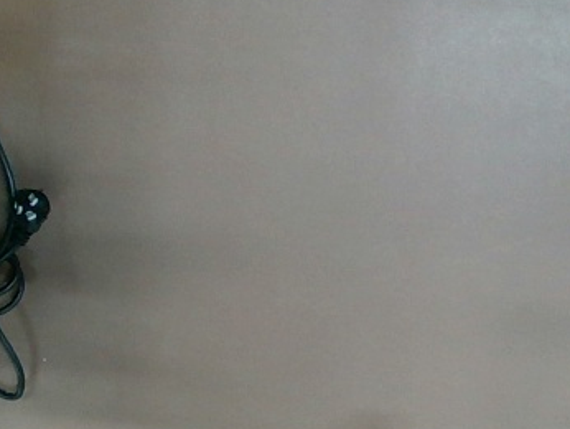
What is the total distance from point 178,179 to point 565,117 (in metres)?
0.36

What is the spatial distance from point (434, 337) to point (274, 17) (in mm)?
342

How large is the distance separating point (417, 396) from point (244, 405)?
176mm

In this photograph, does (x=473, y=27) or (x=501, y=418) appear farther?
(x=501, y=418)

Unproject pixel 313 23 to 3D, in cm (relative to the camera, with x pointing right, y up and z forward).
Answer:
(2.6, 17.0, 57.3)

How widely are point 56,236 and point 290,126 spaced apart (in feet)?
0.83

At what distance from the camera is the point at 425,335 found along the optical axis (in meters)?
0.63

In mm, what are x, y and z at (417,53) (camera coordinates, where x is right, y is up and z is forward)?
(119, 144, 576)

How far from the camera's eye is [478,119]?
1.923ft

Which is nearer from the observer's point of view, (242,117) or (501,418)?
(242,117)

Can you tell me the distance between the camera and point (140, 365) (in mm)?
647

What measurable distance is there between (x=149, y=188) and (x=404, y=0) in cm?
29.0

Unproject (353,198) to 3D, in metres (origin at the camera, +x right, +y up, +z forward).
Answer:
(0.065, 0.015, 0.605)

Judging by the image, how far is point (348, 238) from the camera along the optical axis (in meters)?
0.61

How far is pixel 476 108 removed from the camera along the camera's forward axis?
0.58 meters

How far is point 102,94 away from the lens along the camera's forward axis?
58.8 cm

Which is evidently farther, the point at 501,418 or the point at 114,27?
the point at 501,418

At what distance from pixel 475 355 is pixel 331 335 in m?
0.14

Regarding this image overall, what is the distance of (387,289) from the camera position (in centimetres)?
62.3

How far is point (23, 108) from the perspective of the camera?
0.59 meters

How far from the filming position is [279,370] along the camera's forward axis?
644 mm
